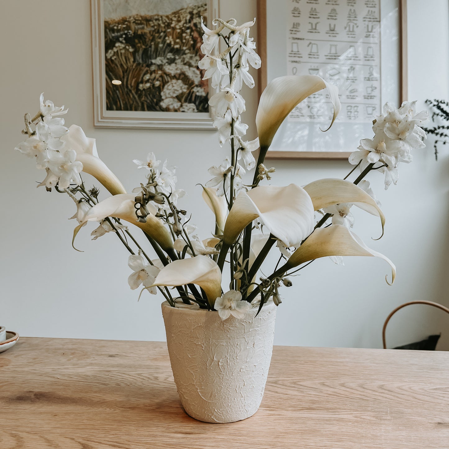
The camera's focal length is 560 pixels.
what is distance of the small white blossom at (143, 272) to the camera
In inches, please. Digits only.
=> 32.5
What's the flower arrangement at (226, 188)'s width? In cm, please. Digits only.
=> 49.3
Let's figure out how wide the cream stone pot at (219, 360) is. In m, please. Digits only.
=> 0.165
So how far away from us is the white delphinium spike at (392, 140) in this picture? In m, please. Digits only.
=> 0.757
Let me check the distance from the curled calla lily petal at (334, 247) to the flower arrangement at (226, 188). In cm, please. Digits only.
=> 17.9
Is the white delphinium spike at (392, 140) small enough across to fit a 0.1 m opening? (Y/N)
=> Y
